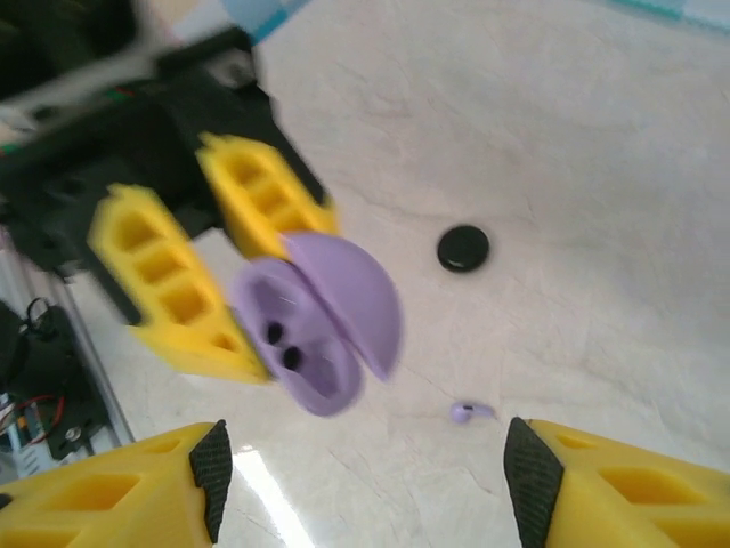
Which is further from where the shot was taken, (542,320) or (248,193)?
(542,320)

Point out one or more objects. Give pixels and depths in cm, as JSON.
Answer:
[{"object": "lilac earbud", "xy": [468, 411], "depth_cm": 35.8}]

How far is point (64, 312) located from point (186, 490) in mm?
612

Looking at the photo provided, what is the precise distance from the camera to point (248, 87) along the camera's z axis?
0.164 m

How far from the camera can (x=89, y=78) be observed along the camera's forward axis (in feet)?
0.445

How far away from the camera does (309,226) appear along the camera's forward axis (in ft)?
0.443

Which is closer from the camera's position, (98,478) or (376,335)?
(98,478)

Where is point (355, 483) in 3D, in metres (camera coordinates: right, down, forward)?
(-0.004, 0.173, 0.372)

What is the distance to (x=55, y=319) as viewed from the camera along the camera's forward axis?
1.830ft

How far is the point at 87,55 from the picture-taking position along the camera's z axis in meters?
0.132

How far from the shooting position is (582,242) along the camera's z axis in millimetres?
399

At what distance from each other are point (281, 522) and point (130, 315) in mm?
328

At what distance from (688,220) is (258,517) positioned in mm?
448

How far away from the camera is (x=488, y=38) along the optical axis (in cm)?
54.7

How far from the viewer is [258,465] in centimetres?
40.6

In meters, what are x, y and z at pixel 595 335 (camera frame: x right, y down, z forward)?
(0.192, 0.048, 0.363)

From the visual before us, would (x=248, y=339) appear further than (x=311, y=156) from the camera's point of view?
No
